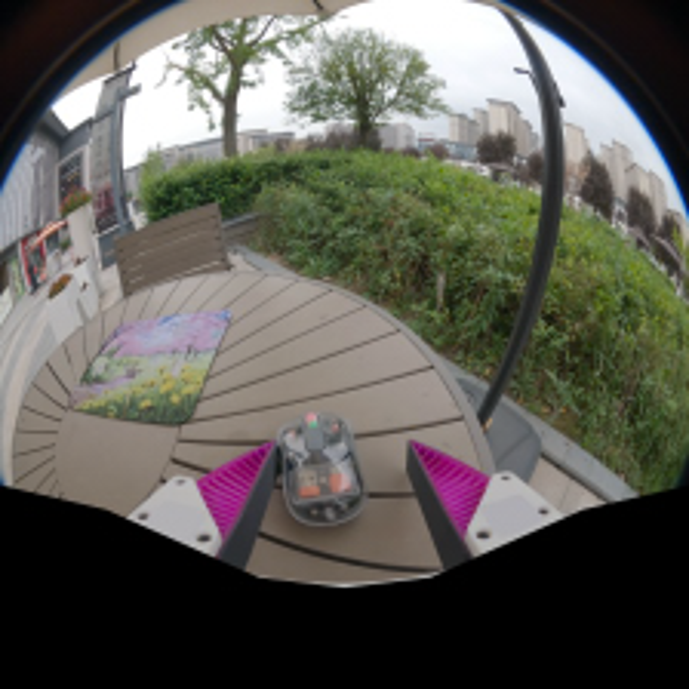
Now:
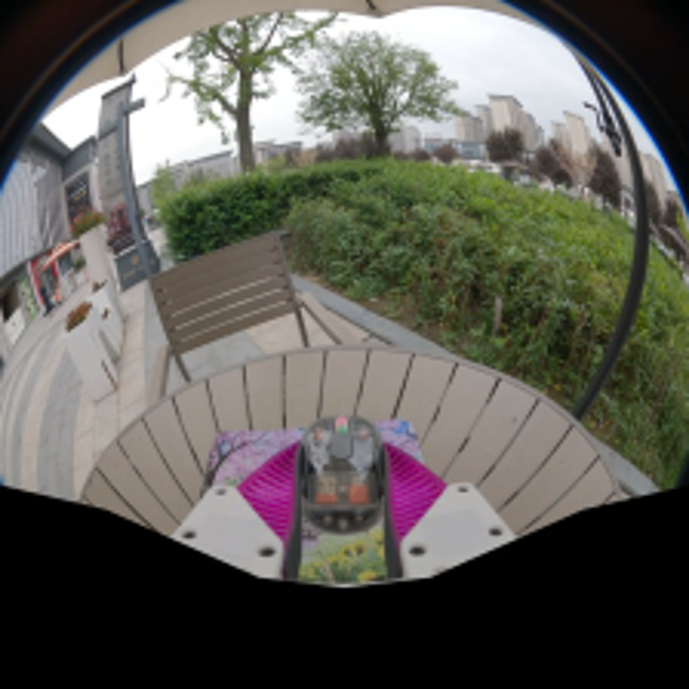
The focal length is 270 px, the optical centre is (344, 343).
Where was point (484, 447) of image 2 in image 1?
[279, 331]
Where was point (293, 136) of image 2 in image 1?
[281, 126]
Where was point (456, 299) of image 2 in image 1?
[401, 277]
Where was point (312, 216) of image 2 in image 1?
[278, 199]
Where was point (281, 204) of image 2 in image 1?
[255, 189]
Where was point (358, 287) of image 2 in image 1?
[313, 266]
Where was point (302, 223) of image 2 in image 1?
[268, 205]
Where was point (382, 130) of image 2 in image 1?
[367, 124]
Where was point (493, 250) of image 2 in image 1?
[441, 231]
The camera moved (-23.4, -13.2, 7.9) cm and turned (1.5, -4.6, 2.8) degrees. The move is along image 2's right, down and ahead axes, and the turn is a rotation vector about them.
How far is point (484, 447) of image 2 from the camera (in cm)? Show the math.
Match in image 1: (279, 331)
Lens distortion: too large to triangulate
Estimated depth ≈ 28.6 cm
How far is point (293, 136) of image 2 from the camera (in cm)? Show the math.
Match in image 1: (281, 126)
Lens distortion: too large to triangulate
Estimated depth ≈ 431.6 cm
